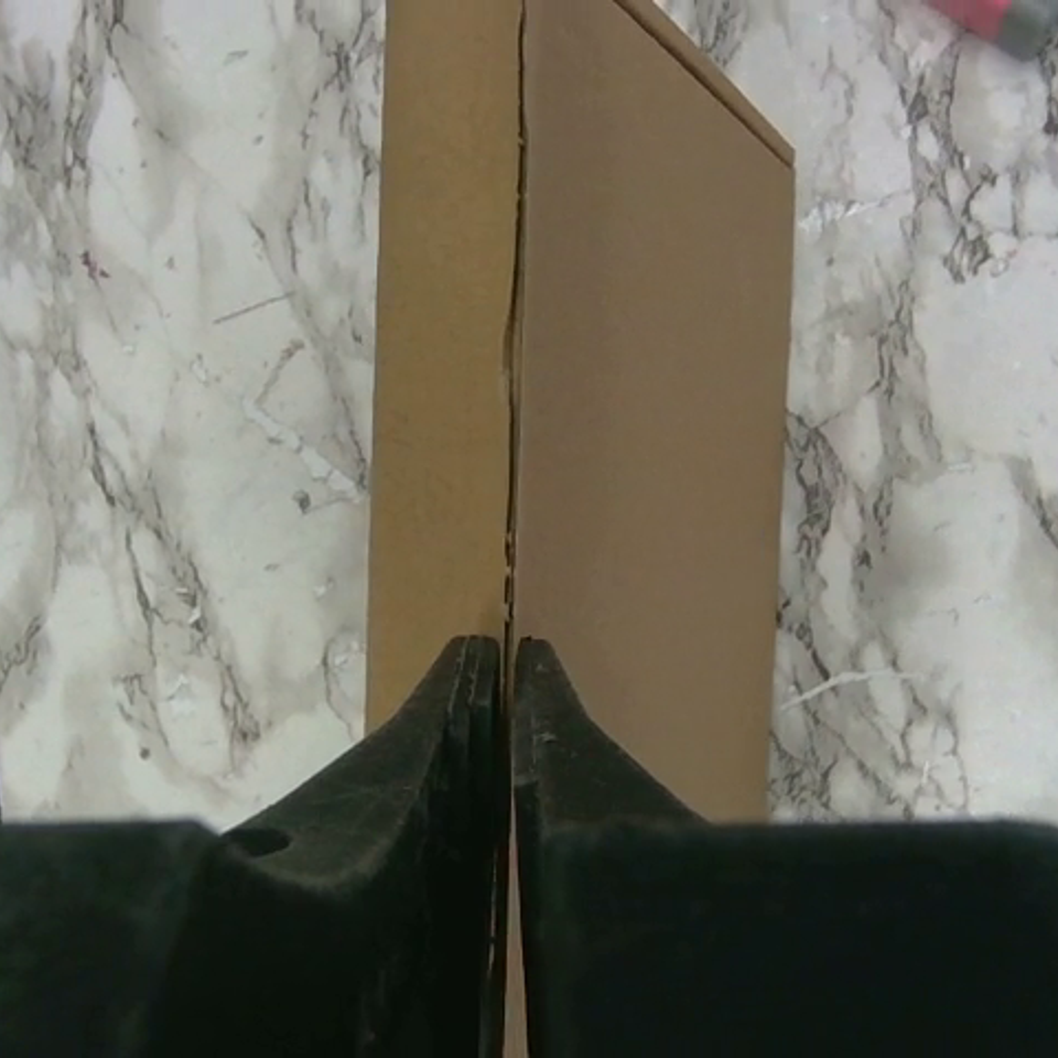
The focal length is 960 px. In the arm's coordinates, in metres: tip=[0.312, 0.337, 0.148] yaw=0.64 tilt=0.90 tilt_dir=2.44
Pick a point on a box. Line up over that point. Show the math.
Box: pixel (585, 164)
Going straight down, the gripper lands at: (652, 594)
Offset right in the picture ≈ 0.011 m, ignoring height (the point only appears left of the landing spot because of the viewpoint)
Offset up in the picture ≈ 0.079 m
Picture right, in the arm's axes = (cos(yaw), sin(yaw)) = (cos(0.64), sin(0.64)) = (0.802, 0.597)
Picture up, in the arm's axes = (-sin(yaw), cos(yaw)) = (-0.597, 0.802)
Move = offset right × picture right + offset up × picture up = 0.011 × (0.802, 0.597) + 0.079 × (-0.597, 0.802) = (-0.038, 0.070) m
New position = tip + move = (0.312, 0.337) + (-0.038, 0.070) = (0.274, 0.407) m
Distance to move = √((-0.038)² + 0.070²) = 0.080 m
Lined up to begin with (within 0.02 m)? 0.080 ≥ 0.02, so no
